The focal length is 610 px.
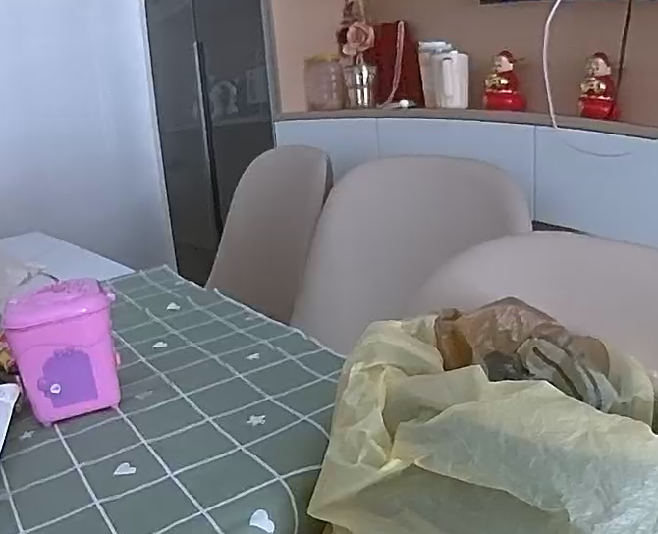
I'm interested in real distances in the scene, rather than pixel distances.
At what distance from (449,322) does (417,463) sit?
108mm

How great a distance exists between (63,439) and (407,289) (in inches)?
28.78

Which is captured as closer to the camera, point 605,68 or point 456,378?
point 456,378

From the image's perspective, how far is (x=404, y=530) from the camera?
0.247m

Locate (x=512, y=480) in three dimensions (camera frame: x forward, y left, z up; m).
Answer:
(0.221, -0.074, -0.081)

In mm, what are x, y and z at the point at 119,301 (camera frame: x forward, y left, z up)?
(697, 249, -35)

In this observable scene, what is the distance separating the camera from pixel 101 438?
0.391 metres

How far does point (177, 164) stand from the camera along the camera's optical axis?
2243mm

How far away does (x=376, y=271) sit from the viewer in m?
1.066

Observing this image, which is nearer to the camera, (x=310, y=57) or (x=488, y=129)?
(x=488, y=129)

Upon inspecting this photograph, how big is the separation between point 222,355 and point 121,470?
0.180 m

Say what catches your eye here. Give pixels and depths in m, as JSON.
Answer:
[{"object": "yellow liner", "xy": [545, 500], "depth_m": 0.210}]

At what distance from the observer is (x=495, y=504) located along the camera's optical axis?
0.737 feet

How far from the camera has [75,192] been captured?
2198mm

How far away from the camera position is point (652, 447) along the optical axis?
212 millimetres

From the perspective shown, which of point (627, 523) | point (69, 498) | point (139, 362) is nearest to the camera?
point (627, 523)

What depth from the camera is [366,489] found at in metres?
0.270

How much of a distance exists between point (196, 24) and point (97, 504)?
6.167 ft
